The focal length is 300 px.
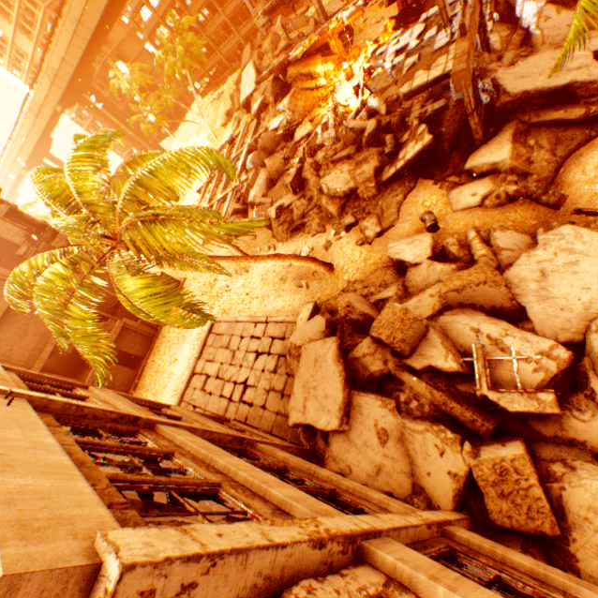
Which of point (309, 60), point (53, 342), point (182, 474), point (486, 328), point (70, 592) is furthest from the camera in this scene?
point (309, 60)

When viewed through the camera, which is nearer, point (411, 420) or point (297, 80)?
point (411, 420)

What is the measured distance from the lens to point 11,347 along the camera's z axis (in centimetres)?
1820

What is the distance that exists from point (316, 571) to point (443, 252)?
10991 mm

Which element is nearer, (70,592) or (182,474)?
(70,592)

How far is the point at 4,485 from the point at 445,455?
302 inches

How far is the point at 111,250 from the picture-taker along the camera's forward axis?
999 cm

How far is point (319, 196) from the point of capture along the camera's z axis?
16926 millimetres

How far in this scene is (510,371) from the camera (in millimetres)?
7031

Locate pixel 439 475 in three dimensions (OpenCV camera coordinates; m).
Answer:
(3.35, 4.22, 7.16)

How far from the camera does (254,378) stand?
47.9ft

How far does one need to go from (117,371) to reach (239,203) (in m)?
15.9

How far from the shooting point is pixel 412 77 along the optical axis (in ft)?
36.8

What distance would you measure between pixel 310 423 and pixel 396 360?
11.2 ft

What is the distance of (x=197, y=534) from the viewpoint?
2038 millimetres

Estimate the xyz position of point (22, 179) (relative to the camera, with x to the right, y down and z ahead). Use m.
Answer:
(-69.66, -30.11, 75.70)

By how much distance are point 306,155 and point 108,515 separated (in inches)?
765

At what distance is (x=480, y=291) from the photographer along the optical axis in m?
8.25

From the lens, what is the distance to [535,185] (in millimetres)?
10628

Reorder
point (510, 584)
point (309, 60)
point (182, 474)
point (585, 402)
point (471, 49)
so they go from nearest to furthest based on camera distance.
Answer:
point (510, 584), point (182, 474), point (585, 402), point (471, 49), point (309, 60)

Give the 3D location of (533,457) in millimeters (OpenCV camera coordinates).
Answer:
(5008, 3393, 6397)

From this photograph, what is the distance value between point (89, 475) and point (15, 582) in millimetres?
1903
